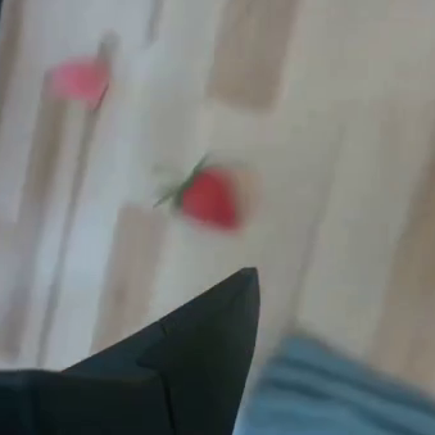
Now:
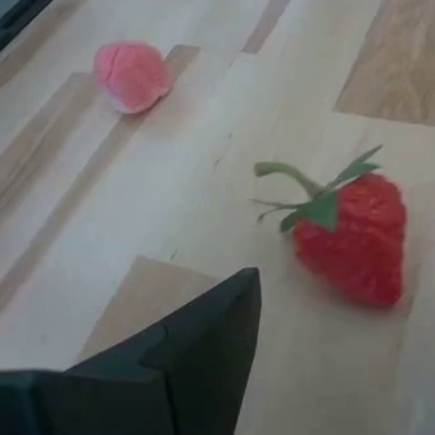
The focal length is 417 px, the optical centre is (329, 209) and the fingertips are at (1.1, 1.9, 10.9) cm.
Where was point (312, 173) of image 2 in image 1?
[188, 153]
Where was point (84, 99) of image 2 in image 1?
[61, 101]
